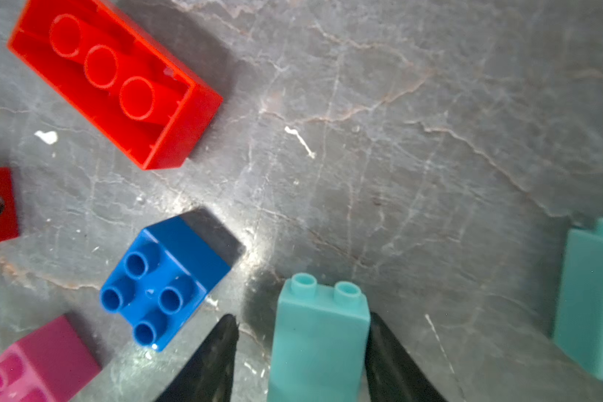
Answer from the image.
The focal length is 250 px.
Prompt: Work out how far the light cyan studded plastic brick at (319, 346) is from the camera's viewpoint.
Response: approx. 8.3 cm

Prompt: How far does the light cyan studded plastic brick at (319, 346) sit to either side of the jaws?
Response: 0.6 cm right

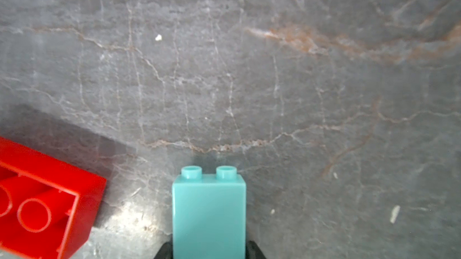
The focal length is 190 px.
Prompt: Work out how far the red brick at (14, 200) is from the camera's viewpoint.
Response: approx. 7.7 cm

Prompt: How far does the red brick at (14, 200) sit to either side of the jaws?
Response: 8.1 cm left

